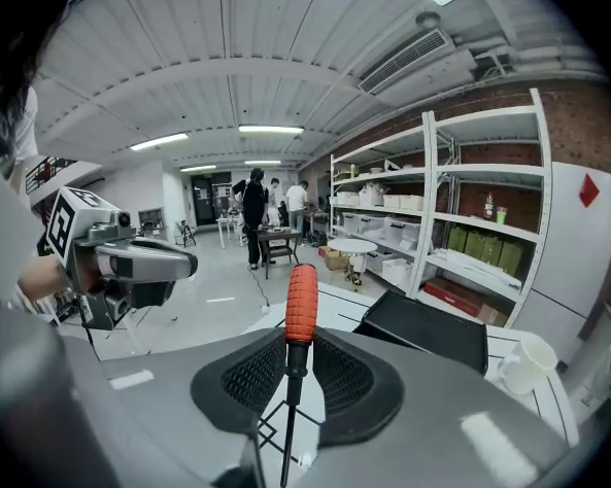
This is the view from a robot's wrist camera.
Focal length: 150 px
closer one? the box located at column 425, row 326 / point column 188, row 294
the box located at column 425, row 326

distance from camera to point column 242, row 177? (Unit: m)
5.5 meters

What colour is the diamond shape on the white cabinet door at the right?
The diamond shape is red.

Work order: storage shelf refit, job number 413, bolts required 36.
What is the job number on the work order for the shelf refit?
Job number 413

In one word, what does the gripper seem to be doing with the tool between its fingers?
Grasping

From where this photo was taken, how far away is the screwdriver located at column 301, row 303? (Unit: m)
0.1 meters

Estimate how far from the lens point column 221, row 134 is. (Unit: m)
3.1 meters

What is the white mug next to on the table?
A black tray

